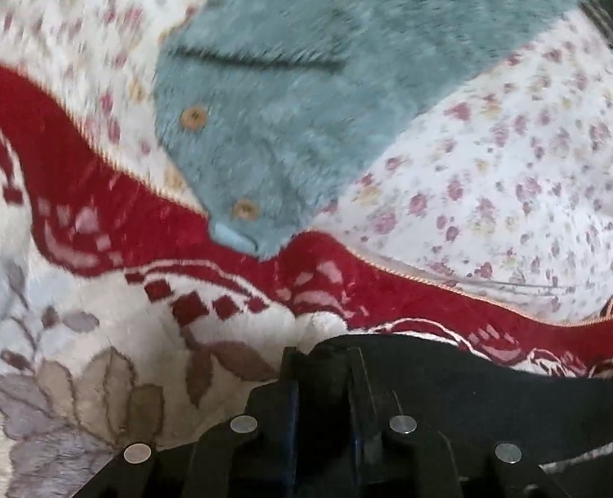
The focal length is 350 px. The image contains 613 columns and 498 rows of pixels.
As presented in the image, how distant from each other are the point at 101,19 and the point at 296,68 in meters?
0.244

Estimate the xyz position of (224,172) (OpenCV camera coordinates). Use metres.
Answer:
(-0.086, -0.082, 0.353)

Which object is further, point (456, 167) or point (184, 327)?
point (456, 167)

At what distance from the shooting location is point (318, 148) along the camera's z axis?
0.347 meters

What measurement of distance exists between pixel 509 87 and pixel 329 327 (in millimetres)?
420

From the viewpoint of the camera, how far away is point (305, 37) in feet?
1.024

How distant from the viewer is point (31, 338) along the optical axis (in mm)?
189

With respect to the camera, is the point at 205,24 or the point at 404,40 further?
the point at 404,40

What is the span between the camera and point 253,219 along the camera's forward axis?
373 millimetres

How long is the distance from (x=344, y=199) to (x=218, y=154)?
15.2cm

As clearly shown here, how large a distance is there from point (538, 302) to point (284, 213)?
1.586 feet

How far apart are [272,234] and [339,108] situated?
0.154 meters

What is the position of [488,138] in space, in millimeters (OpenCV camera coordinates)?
(252, -159, 421)

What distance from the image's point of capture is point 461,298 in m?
0.464

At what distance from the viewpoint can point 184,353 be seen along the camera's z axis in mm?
232

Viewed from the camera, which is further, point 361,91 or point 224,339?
point 361,91

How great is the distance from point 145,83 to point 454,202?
1.309ft

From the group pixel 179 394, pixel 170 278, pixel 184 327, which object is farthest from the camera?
pixel 170 278

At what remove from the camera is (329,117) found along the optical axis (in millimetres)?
345

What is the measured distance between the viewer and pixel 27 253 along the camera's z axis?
8.58 inches

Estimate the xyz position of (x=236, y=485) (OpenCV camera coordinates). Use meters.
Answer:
(-0.015, 0.048, 0.058)

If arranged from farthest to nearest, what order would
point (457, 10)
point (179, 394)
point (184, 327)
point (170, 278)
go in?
point (457, 10)
point (170, 278)
point (184, 327)
point (179, 394)

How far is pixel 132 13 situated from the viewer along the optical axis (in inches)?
11.39
